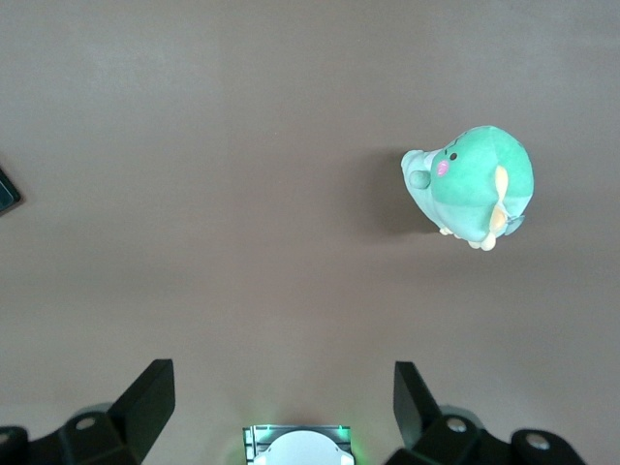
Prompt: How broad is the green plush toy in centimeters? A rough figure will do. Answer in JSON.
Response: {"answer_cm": 14}

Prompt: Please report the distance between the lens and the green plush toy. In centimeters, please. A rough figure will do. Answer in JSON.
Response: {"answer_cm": 38}

